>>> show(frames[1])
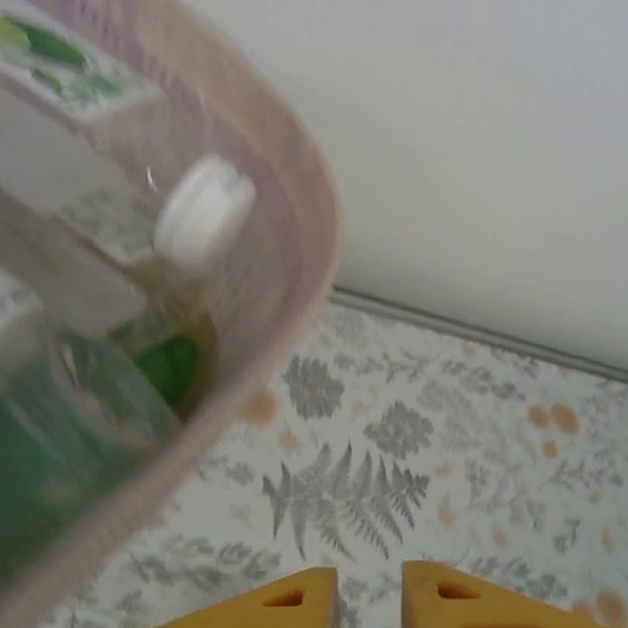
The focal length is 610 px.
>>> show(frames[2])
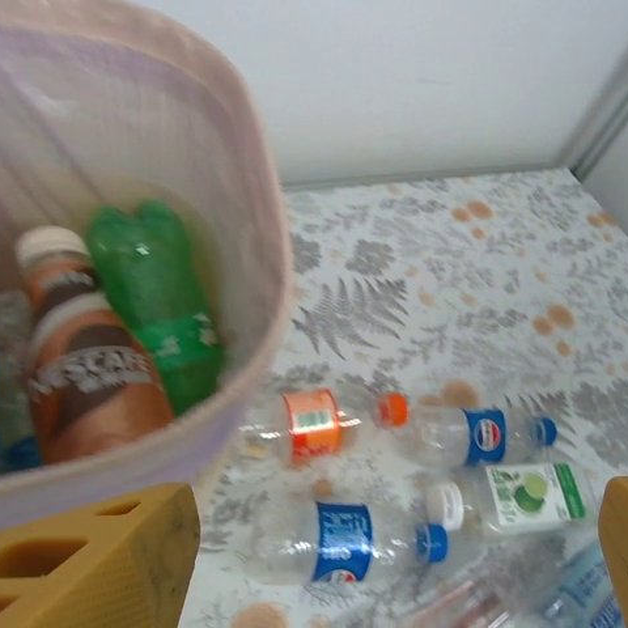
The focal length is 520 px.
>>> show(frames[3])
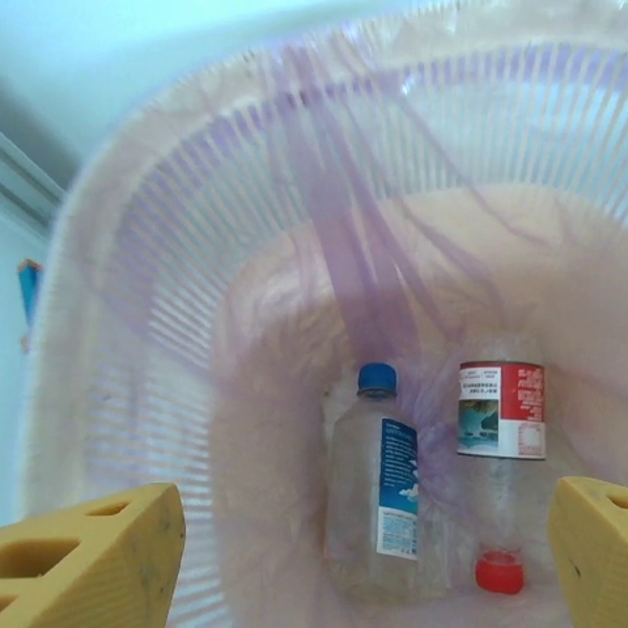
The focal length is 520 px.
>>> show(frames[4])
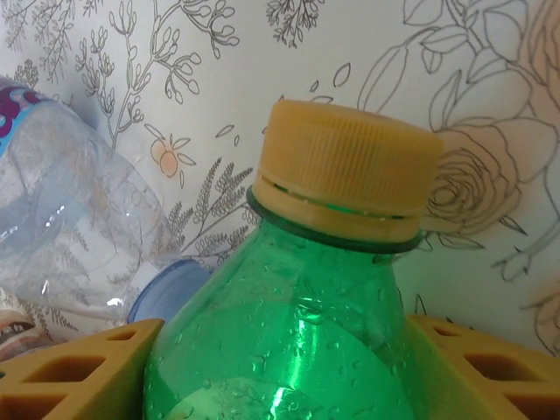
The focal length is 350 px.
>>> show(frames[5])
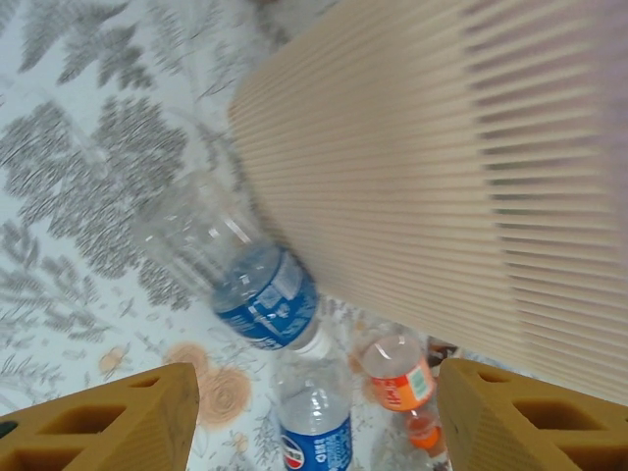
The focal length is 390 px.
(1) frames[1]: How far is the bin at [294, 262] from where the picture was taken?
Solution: Somewhere near 21 cm.
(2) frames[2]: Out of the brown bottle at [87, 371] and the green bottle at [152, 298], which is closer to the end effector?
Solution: closer: the brown bottle
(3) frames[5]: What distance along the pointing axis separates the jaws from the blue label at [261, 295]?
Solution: 13 cm forward.
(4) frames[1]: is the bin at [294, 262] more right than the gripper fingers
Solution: no
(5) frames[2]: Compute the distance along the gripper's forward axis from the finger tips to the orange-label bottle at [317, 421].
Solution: Estimated 27 cm.
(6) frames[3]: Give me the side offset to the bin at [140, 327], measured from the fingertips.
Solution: Approximately 8 cm to the left.
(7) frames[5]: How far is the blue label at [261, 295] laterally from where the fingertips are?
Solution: I'd say 3 cm to the left.
